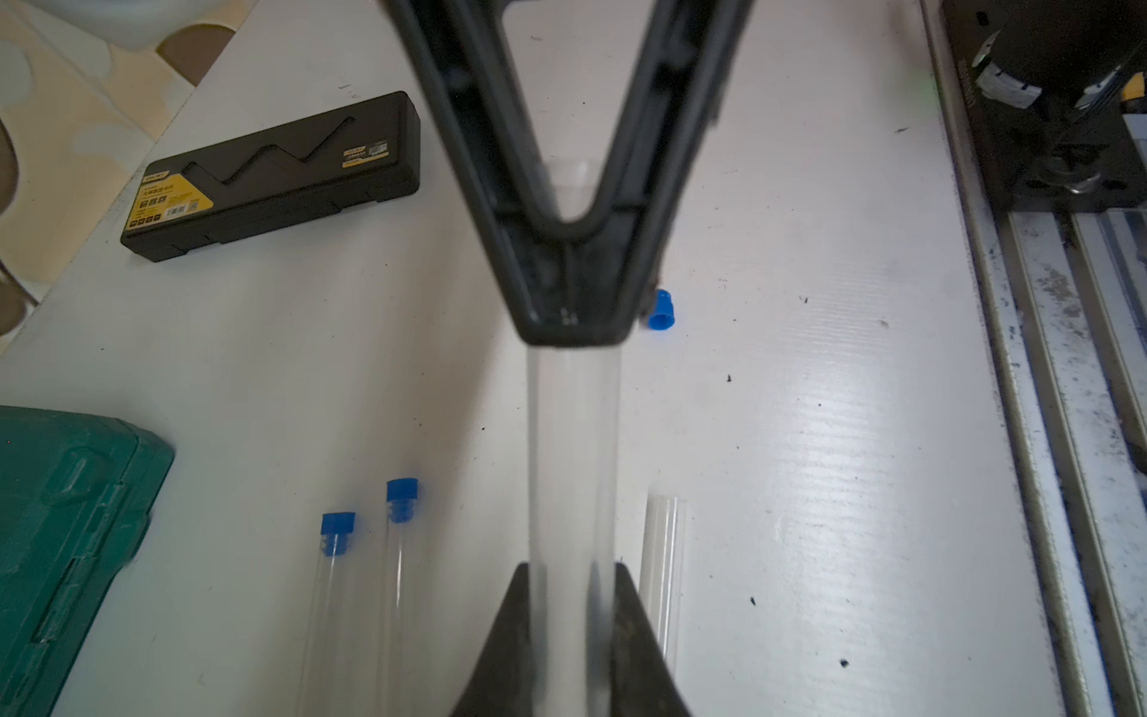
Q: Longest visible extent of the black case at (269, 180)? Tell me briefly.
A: About 0.243 metres.
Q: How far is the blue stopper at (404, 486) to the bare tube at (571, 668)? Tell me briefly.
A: Straight line: 0.176 metres.
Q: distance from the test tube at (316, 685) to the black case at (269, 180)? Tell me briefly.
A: About 0.327 metres.
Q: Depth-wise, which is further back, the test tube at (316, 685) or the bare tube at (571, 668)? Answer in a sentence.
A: The test tube is the more distant one.
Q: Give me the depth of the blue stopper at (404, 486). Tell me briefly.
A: Approximately 0.220 metres.
